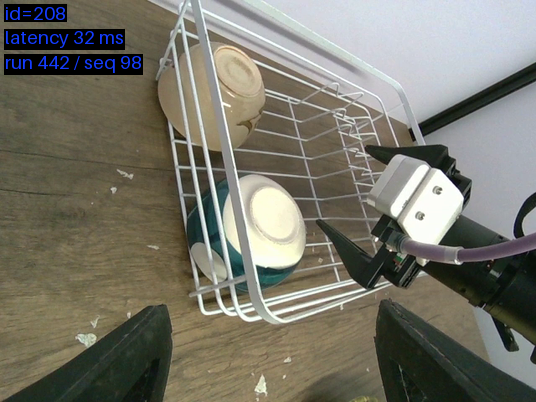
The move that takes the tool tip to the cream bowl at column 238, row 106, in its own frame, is 3 cm to the left, 2 cm up and 26 cm forward.
